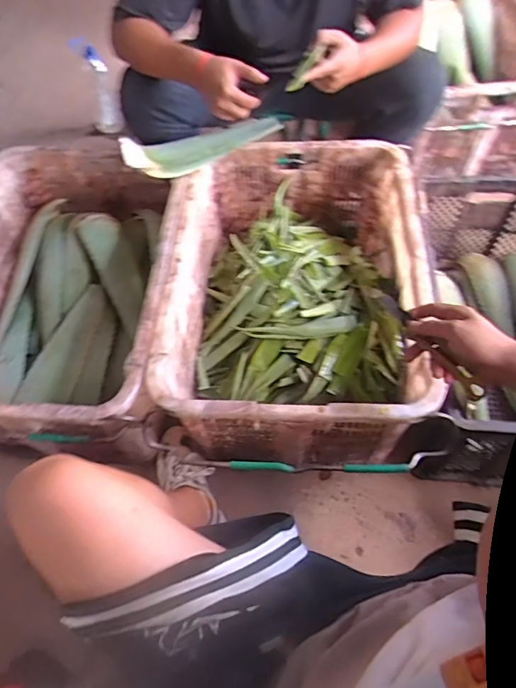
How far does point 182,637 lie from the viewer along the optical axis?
474 mm

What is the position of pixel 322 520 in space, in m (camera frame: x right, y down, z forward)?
(0.137, 0.375, 1.006)

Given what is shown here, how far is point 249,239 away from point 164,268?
29.9 centimetres

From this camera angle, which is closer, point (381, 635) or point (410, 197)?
point (381, 635)

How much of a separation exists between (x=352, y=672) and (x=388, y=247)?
0.948 meters

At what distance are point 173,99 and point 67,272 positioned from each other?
48.2 centimetres

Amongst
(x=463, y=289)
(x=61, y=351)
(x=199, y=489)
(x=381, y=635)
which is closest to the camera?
(x=381, y=635)

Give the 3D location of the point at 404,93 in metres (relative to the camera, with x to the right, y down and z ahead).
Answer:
(0.375, -0.640, 1.218)

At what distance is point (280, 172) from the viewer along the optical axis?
122.7 cm

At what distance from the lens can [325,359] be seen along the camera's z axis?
94.1 centimetres

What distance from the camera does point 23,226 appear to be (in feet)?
4.038

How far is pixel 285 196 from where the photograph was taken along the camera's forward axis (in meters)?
1.276

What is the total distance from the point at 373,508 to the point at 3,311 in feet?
3.239

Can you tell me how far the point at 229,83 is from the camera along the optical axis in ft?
3.103

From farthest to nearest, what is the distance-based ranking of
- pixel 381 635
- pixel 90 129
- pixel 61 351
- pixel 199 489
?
pixel 90 129
pixel 61 351
pixel 199 489
pixel 381 635

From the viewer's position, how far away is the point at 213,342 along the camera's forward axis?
1.078 meters

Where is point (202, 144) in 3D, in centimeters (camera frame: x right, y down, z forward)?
(-13.2, -47.4, 113.0)

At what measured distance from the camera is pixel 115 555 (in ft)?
1.633

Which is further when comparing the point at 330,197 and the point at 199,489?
the point at 330,197

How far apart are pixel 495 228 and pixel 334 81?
0.681 meters

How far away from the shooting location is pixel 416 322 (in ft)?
2.094

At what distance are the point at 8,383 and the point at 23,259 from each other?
0.341 m

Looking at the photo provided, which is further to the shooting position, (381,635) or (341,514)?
(341,514)
